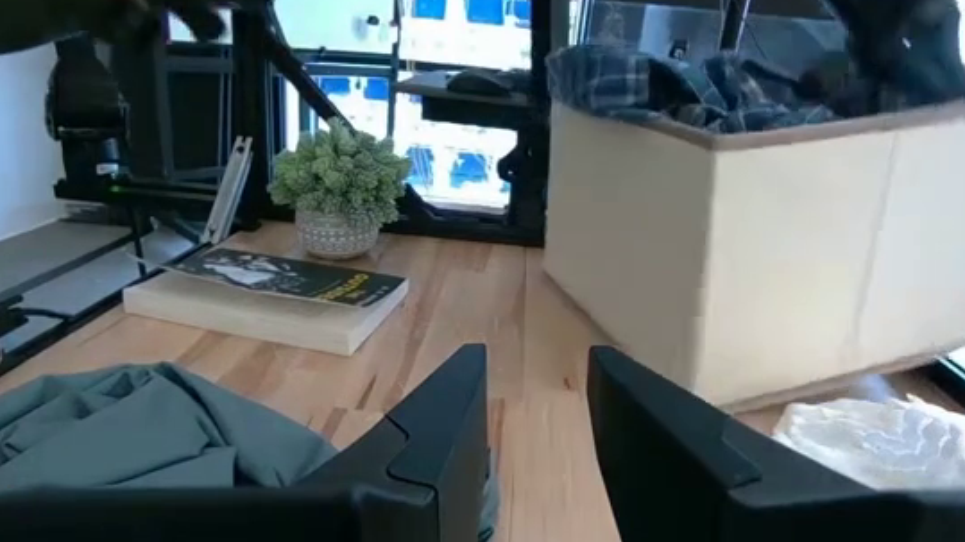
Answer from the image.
Query: If something struck the small white cloth at (x=899, y=444) on its right as seen in the photo, would the small white cloth at (x=899, y=444) move toward the middle or the edge of the frame?
Result: the middle
Query: Does the left half of the photo contain less or more of the fabric bin at (x=772, y=256) than the right half?
Result: less
